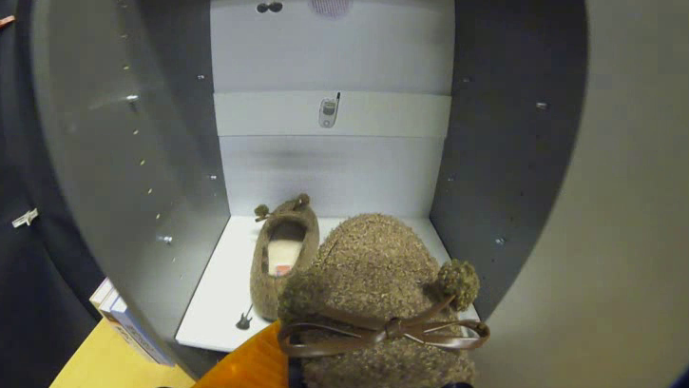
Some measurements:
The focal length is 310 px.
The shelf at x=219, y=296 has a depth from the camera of 32 centimetres.
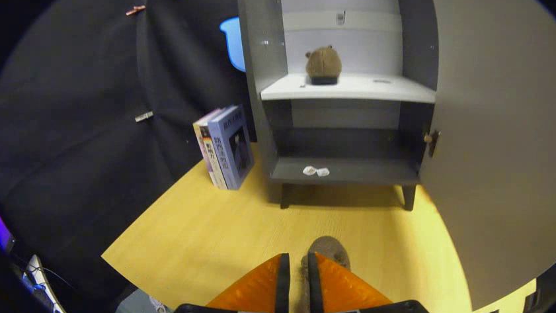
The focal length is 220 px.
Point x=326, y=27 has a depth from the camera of 50 centimetres.
